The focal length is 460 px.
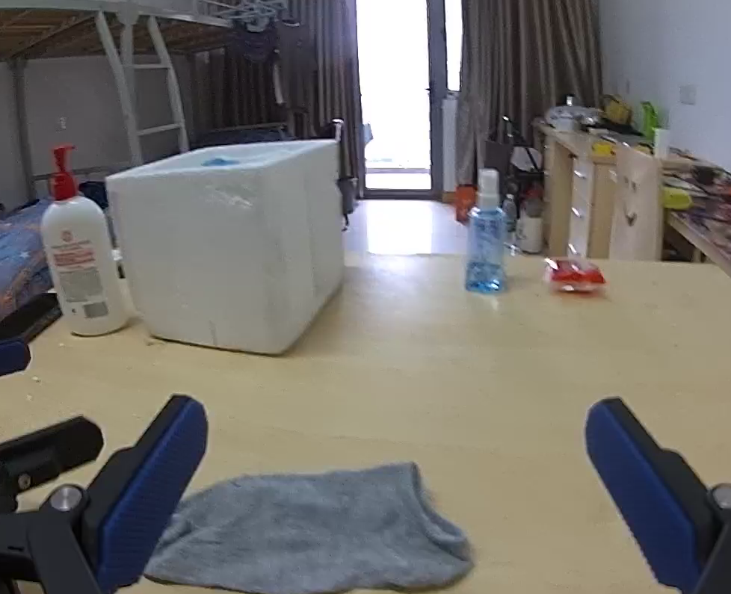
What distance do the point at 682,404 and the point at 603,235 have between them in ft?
4.74

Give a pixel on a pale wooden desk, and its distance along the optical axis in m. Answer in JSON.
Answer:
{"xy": [545, 358], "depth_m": 0.354}

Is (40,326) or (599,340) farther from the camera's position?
(40,326)

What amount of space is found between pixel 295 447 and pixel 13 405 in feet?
0.89

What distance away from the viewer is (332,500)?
222 mm

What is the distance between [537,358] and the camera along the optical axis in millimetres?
358

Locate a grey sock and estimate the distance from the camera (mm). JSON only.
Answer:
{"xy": [306, 530], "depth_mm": 212}

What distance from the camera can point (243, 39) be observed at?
256.3 cm

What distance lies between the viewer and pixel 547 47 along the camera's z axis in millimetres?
2920

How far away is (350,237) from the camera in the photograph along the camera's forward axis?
117.46 inches

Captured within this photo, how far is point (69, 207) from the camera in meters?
0.37

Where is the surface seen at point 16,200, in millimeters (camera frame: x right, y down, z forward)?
(-2031, -510, 2033)

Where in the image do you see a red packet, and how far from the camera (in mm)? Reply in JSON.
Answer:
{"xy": [575, 276], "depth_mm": 444}

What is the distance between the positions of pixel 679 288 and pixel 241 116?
155.11 inches

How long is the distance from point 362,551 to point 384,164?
3862 millimetres

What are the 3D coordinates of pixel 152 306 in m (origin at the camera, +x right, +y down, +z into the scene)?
(-0.201, 0.011, 0.399)

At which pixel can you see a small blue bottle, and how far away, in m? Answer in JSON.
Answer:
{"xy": [485, 238], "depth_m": 0.455}

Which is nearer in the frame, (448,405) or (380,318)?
(448,405)

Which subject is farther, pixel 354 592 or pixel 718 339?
pixel 718 339

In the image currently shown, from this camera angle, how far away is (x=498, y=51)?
9.939 feet

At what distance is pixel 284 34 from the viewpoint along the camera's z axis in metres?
2.99
